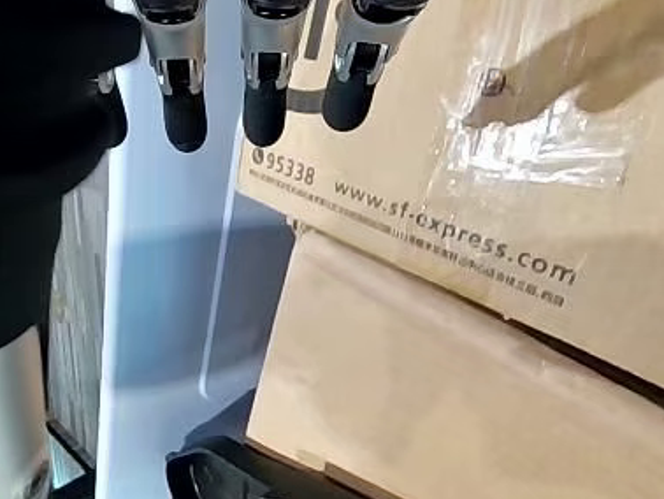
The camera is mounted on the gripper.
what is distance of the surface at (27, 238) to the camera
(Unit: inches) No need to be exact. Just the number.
2

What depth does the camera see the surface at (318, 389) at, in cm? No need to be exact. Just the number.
32

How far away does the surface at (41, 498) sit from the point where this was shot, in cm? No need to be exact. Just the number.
8

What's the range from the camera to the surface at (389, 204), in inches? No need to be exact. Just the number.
11

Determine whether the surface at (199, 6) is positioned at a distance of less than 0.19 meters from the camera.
Yes.

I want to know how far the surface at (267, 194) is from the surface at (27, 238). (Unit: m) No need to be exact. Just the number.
0.25

